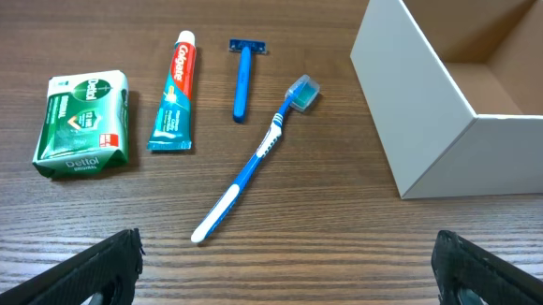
How far ahead, along the approach direction, is the blue-and-white toothbrush at [301, 94] from the gripper fingers?
A) 3.7cm
B) 21.7cm
C) 6.7cm
D) 12.1cm
Answer: B)
What distance separates the blue razor at [249, 47] from the camera?
A) 68.8cm
B) 32.6cm
Answer: B)
What's the approach-axis offset to the toothpaste tube at [170, 135] from the fingertips?
A) 15.2cm
B) 28.6cm
Answer: A)
In this image, how far are the gripper's fingertips from the box at [470, 51]?
A) 60.7cm
B) 23.7cm
C) 37.9cm
Answer: C)
Camera-to-green soap pack at [83, 139] range?
A) 34.4cm
B) 21.5cm
Answer: B)
Tell me how to nudge the arm so it's aiming right at the blue razor at [249, 47].
A) left by 4.3cm, up by 1.5cm
B) right by 4.3cm, up by 1.5cm
Answer: A)
In this wrist-cam shot, is the green soap pack at [83, 139] on the left or the right side of the fingers?
A) right
B) left
Answer: B)
